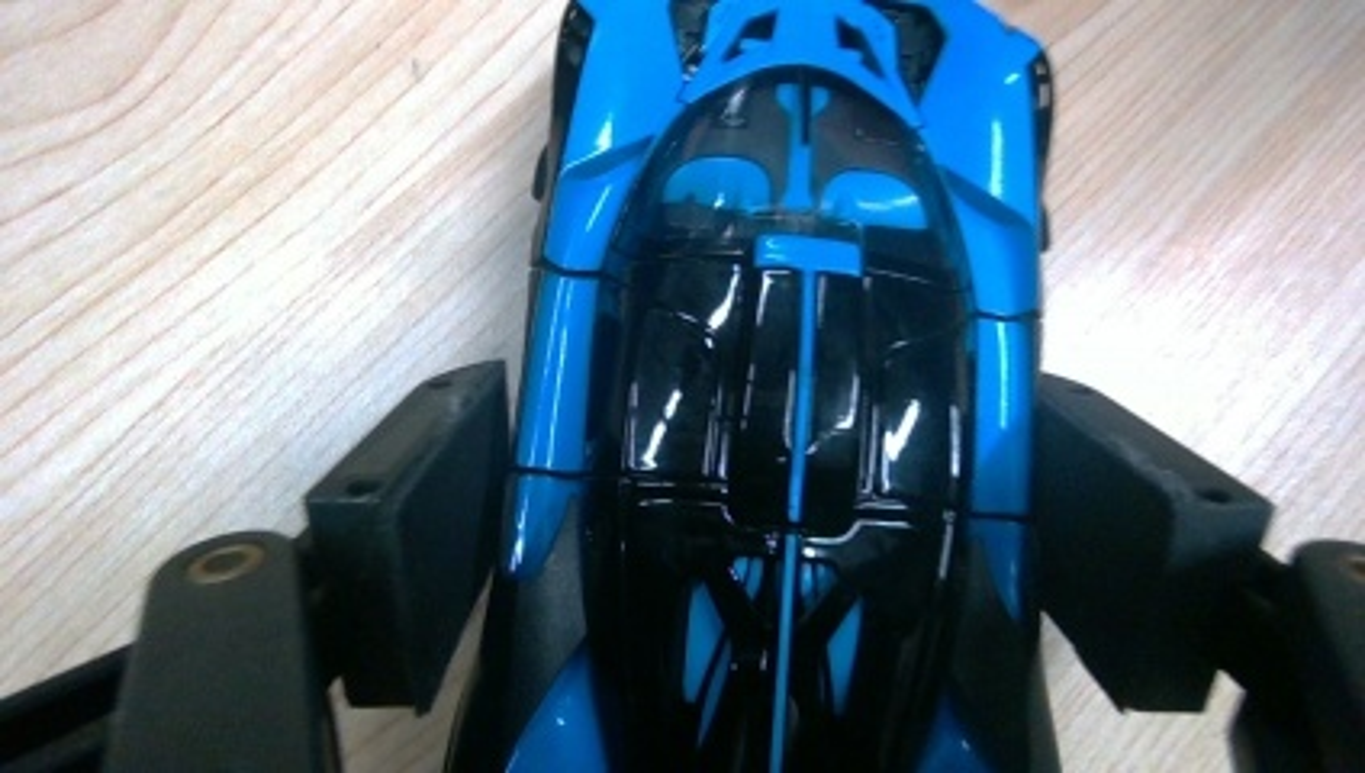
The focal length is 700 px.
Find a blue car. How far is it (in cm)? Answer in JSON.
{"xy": [764, 558], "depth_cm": 7.0}
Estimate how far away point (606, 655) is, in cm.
7.2
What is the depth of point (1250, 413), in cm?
11.0
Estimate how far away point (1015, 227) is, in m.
0.08
